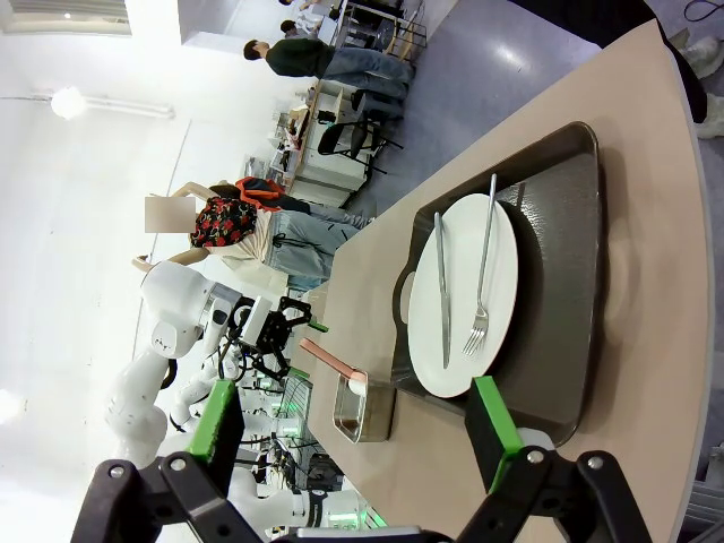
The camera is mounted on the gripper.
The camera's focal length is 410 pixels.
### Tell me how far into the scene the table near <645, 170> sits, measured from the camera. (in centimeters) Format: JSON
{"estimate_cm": 27.5}

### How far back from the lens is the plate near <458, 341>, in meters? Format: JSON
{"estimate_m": 0.495}

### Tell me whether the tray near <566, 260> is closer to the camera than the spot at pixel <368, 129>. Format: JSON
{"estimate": true}

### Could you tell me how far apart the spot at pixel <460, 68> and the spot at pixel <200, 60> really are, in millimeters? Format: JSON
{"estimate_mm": 2466}

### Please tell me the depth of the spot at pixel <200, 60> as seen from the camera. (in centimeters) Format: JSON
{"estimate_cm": 331.7}

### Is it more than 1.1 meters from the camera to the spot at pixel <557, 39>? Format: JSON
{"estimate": true}

